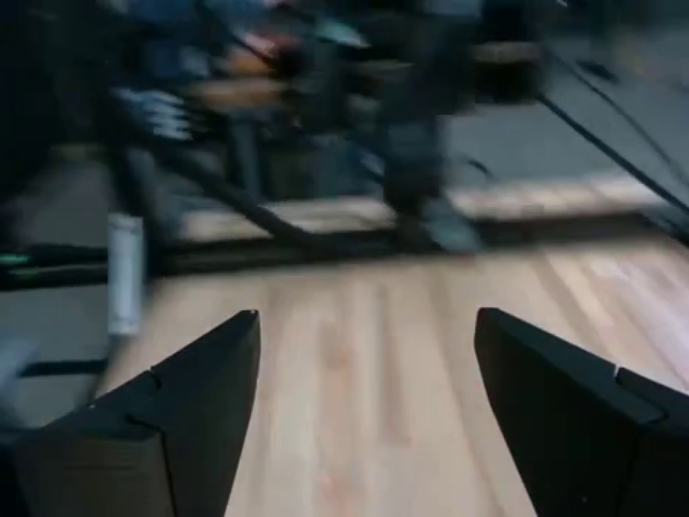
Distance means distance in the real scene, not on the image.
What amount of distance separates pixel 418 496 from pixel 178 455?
0.37m

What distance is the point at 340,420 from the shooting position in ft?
1.46

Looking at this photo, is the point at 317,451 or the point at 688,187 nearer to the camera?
the point at 317,451

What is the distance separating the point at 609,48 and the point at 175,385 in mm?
5458

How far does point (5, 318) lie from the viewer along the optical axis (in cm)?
62.5

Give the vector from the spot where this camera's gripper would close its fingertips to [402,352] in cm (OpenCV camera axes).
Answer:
(5.5, 8.5, 40.2)

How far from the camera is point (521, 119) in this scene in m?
3.44

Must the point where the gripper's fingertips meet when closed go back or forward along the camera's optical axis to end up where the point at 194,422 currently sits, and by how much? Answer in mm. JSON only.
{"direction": "back", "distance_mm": 41}

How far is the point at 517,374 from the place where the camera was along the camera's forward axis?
3.45 inches

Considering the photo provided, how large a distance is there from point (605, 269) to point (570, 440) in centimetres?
60.8

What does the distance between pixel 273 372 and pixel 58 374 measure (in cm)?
26.9

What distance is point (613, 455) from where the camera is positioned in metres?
0.06

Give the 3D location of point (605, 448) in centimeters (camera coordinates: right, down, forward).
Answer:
(3.6, 2.6, 6.5)

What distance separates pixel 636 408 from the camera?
0.204 feet

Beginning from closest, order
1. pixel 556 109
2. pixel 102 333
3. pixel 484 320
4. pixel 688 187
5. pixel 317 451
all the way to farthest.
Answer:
pixel 484 320 → pixel 317 451 → pixel 102 333 → pixel 688 187 → pixel 556 109

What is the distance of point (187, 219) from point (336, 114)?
54.9 cm

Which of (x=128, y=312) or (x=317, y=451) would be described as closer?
(x=317, y=451)

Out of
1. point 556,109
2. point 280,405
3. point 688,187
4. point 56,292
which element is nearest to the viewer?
point 280,405

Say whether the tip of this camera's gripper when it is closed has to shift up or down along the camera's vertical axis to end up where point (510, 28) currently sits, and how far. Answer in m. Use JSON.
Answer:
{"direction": "up", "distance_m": 0.148}

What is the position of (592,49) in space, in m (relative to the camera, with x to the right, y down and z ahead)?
(2.375, -2.004, 4.477)

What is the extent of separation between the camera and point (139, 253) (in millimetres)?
609

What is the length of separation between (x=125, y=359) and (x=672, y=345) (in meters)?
0.60

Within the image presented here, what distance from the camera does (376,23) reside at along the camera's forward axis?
301mm

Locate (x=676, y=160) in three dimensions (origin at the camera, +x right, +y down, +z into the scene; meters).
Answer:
(1.903, -0.563, 2.685)

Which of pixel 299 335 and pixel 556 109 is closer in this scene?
pixel 299 335

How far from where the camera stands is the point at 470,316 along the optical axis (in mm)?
551

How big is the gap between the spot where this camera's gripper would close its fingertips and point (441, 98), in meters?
0.21
